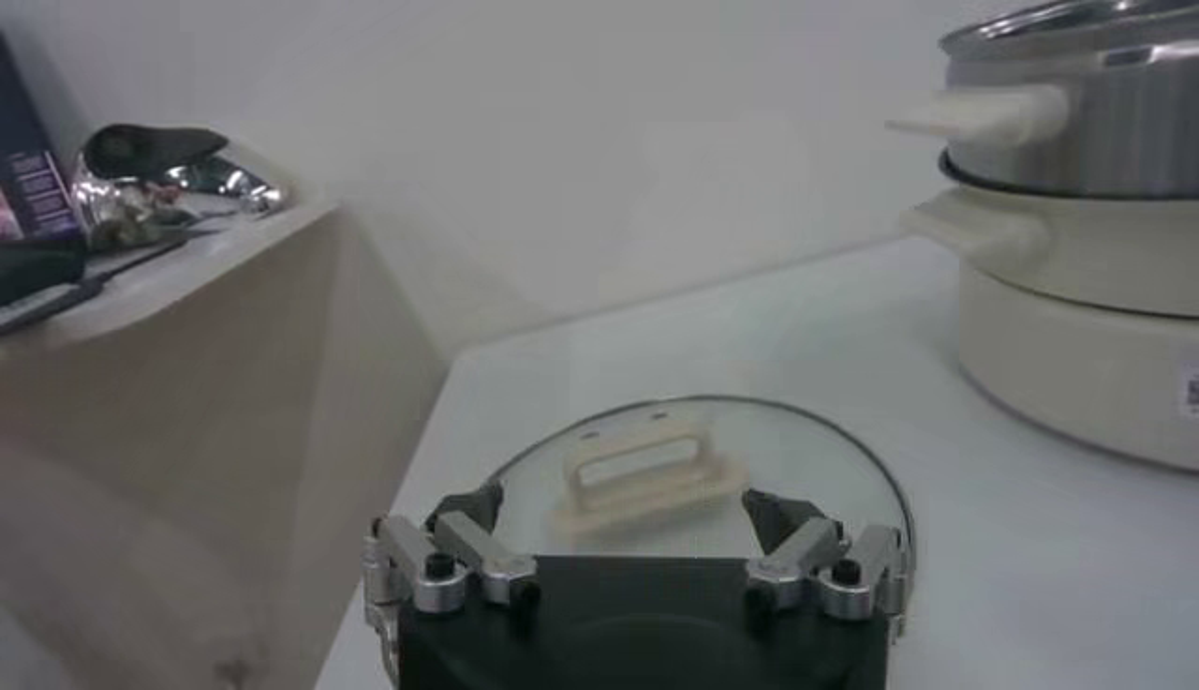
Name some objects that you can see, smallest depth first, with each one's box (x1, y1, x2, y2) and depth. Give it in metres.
shiny silver metal object: [940, 0, 1199, 199], 0.250 m
white electric cooking pot: [901, 188, 1199, 317], 0.278 m
white electric cooking pot: [959, 262, 1199, 469], 0.308 m
glass pot lid: [491, 396, 916, 559], 0.353 m
shiny silver metal object: [71, 126, 289, 251], 0.569 m

